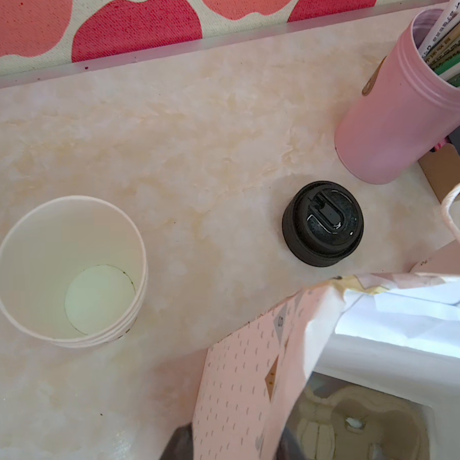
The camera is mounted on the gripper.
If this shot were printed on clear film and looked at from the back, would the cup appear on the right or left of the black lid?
Right
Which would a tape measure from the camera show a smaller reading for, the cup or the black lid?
The cup
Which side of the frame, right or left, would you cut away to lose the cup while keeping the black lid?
Left
